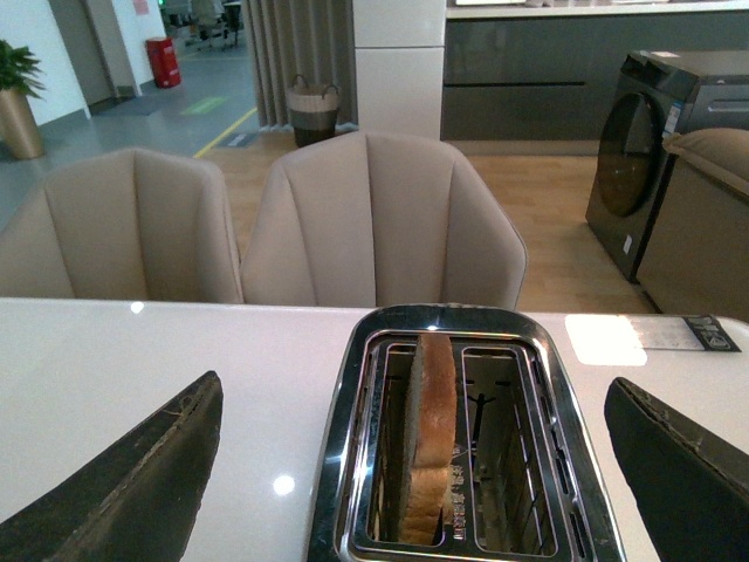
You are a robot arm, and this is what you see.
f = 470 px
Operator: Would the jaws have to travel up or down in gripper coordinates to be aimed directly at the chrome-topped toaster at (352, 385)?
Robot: down
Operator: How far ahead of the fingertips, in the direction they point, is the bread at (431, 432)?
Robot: 8 cm
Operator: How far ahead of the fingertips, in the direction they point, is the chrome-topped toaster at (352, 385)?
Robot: 16 cm
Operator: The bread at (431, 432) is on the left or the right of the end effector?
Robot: right
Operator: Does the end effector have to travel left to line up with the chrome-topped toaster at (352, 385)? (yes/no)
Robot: yes
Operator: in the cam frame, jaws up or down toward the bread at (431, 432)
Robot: down
